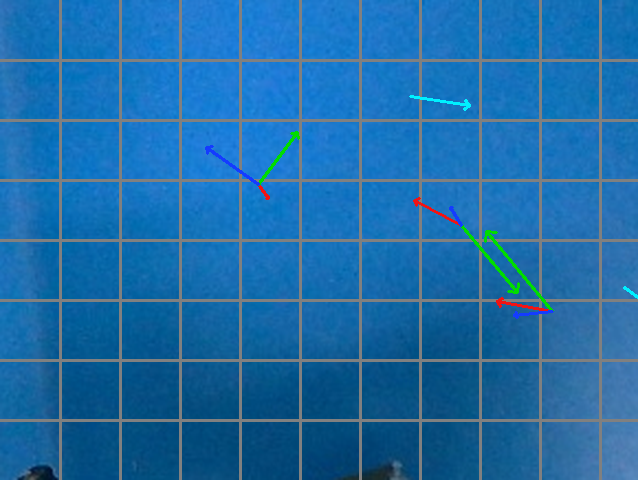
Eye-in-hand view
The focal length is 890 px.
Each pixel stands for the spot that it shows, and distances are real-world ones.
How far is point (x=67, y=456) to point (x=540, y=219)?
3.4 inches

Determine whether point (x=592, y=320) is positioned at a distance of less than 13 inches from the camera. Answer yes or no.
Yes

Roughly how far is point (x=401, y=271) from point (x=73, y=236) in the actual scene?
2.1 inches

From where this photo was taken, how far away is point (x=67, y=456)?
5.5 inches

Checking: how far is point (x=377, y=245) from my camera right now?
5.8 inches

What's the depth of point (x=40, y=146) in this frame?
5.8 inches

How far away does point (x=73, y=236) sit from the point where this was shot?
5.8 inches

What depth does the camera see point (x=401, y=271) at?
5.8 inches

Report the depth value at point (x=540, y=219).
5.9 inches

